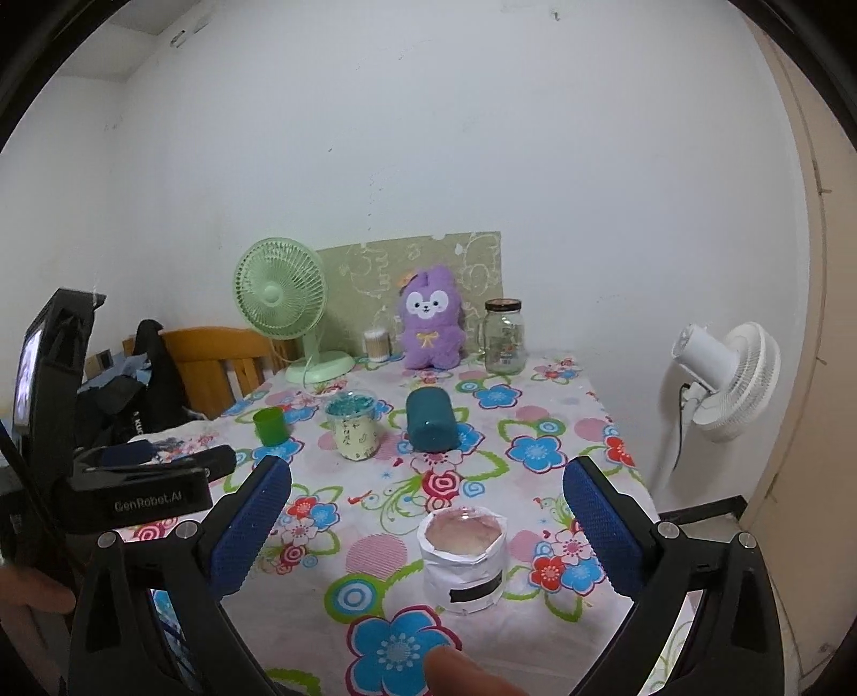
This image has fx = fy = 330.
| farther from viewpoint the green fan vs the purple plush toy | The purple plush toy |
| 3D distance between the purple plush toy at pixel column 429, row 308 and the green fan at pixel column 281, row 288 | 31.0 centimetres |
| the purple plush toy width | 12.4 centimetres |
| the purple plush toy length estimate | 22.2 centimetres |
